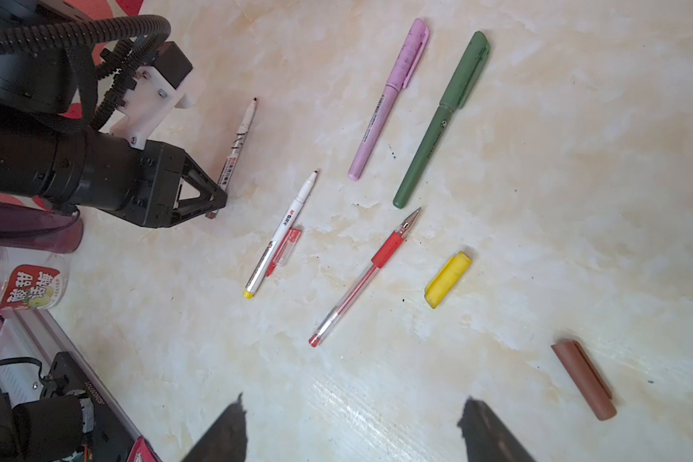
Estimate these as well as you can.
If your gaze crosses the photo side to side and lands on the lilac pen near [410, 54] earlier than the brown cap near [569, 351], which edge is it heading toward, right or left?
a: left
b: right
b: right
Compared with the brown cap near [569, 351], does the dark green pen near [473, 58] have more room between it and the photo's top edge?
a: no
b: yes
a: no
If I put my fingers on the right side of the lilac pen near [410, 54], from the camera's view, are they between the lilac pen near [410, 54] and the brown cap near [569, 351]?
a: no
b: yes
b: yes
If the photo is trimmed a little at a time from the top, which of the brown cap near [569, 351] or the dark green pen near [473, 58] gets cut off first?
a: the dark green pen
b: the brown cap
a: the dark green pen
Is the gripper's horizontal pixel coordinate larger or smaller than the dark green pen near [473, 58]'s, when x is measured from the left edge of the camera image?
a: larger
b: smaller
b: smaller
